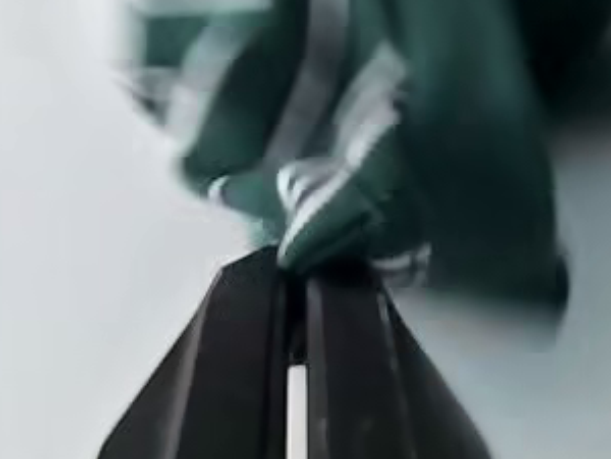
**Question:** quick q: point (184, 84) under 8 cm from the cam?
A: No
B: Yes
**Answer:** A

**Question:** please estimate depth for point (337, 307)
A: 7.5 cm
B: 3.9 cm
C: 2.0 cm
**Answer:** A

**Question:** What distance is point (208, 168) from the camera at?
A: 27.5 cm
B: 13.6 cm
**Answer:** B

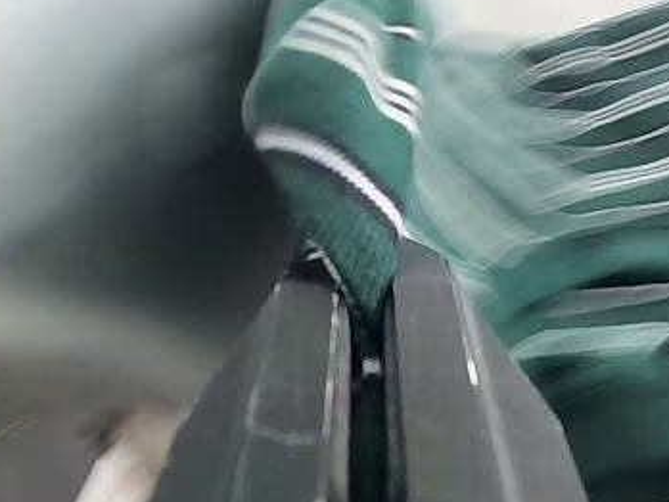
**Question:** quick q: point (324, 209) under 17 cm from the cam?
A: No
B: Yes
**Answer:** B

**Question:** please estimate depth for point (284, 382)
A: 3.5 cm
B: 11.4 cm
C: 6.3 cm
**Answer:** C

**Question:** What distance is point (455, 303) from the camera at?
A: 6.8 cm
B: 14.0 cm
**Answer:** A

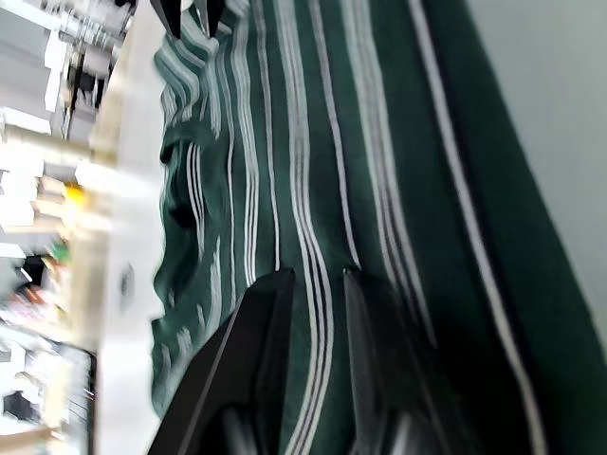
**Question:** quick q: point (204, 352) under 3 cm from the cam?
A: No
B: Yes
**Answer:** A

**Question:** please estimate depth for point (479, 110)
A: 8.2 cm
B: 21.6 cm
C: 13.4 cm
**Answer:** A

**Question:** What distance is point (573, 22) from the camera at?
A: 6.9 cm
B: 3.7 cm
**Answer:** A

